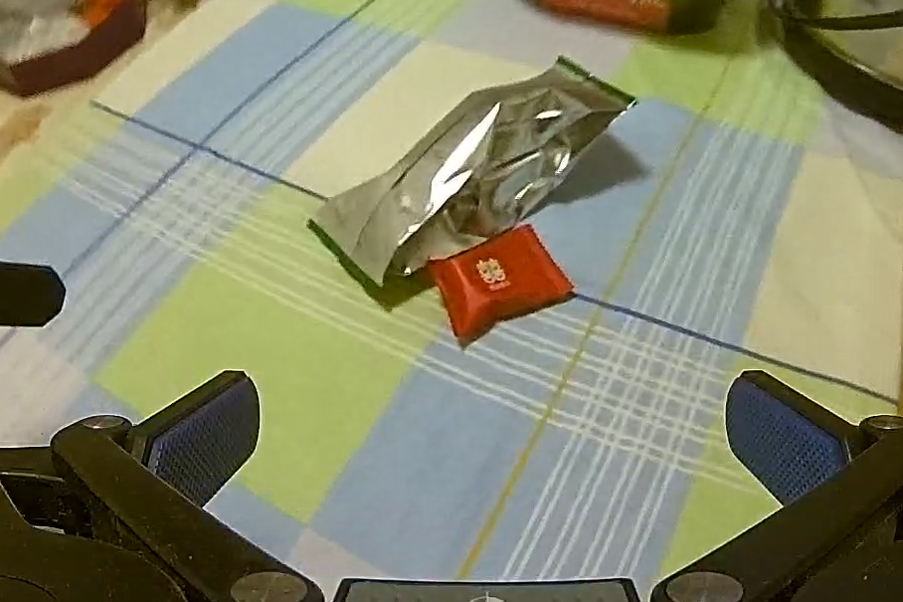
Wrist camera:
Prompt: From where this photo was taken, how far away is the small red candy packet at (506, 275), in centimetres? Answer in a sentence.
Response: Measured from the camera, the small red candy packet at (506, 275) is 38.4cm away.

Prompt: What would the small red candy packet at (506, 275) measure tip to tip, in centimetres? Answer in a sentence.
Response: Taking its longest dimension, the small red candy packet at (506, 275) measures about 6.3cm.

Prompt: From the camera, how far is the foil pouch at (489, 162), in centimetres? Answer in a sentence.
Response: The distance between the lens and the foil pouch at (489, 162) is 39.7cm.

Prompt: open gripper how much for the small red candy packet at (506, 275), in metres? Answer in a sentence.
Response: The real-world width of the small red candy packet at (506, 275) is close to 0.042m.

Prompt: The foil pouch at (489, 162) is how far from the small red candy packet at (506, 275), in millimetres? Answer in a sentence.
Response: The 3D distance between the small red candy packet at (506, 275) and the foil pouch at (489, 162) comes to 61mm.

